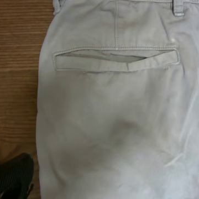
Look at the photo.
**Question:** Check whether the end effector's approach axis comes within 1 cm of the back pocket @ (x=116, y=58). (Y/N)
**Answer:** N

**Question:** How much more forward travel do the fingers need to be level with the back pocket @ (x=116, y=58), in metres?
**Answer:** ~0.154 m

